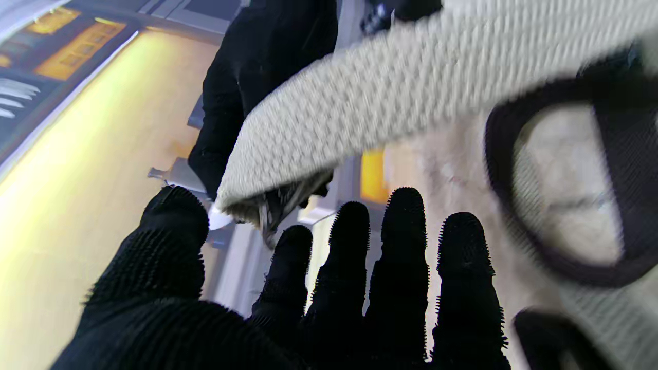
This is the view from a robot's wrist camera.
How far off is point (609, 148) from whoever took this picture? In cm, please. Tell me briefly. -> Along the camera's viewing axis, point (609, 148) is 16.8 centimetres out.
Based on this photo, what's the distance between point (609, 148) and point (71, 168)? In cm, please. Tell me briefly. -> The actual distance between point (609, 148) and point (71, 168) is close to 63.8 centimetres.
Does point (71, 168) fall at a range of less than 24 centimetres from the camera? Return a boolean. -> false
